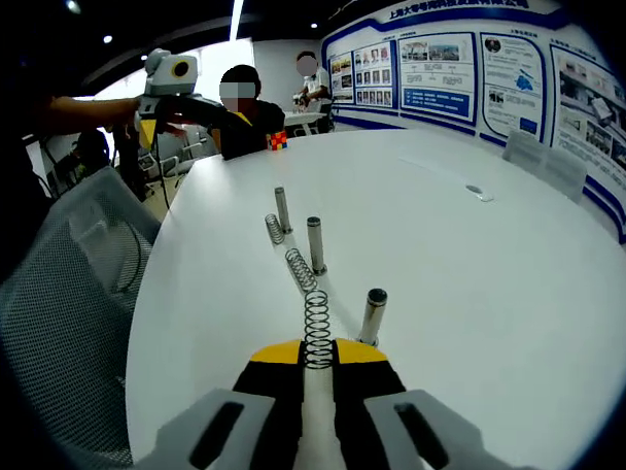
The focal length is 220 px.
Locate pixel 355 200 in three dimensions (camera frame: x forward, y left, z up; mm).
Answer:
(329, -66, 53)

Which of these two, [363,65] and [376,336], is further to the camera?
[363,65]

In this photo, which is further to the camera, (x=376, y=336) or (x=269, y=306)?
(x=269, y=306)

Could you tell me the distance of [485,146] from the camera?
4.882 feet

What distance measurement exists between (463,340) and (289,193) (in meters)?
0.329

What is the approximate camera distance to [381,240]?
0.244 metres

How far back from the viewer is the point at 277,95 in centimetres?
389.1

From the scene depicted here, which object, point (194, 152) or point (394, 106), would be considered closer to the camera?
point (394, 106)

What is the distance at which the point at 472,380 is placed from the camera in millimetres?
99

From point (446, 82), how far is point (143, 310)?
2.724m

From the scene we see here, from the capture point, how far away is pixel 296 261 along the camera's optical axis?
0.721 feet

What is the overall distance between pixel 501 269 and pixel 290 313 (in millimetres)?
240

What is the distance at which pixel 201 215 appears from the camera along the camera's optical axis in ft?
1.102

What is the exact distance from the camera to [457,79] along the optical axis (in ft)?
4.646

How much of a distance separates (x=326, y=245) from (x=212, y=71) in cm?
487.9

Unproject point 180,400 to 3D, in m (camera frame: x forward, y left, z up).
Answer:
(0.104, 0.101, -0.123)

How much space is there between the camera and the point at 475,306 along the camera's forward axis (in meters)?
0.152
